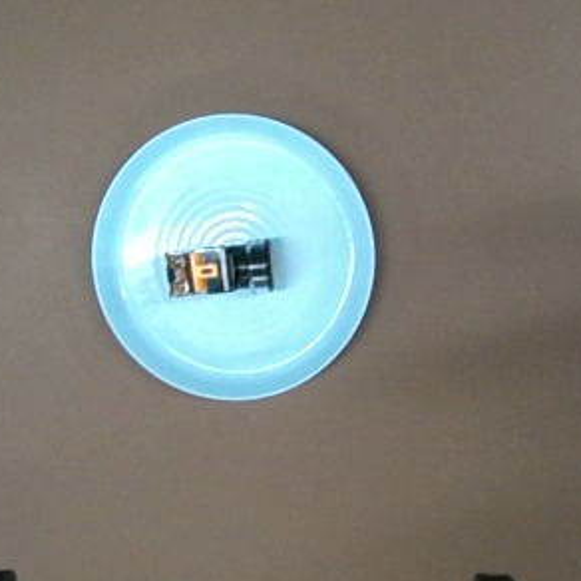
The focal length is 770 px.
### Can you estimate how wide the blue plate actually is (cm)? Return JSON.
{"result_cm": 18.6}

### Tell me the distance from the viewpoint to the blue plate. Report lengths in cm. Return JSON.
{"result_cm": 50.6}

